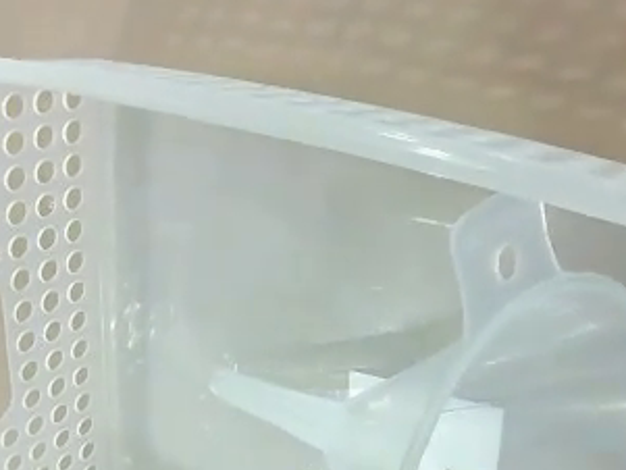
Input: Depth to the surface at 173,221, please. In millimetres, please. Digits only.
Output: 255
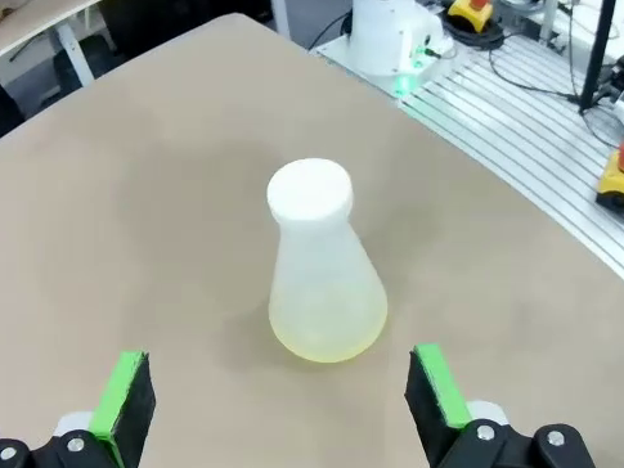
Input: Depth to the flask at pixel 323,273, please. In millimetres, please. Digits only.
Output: 307
